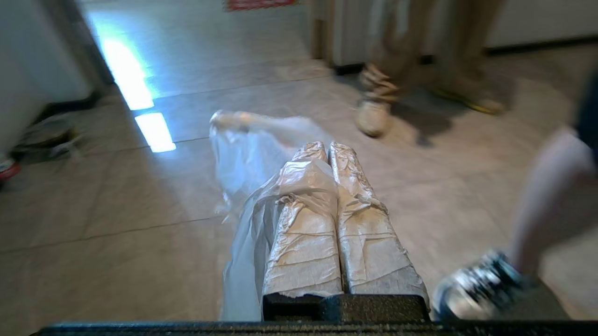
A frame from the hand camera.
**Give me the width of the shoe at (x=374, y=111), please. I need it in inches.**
4.9 in.

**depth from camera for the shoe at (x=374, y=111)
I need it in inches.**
47.1 in.

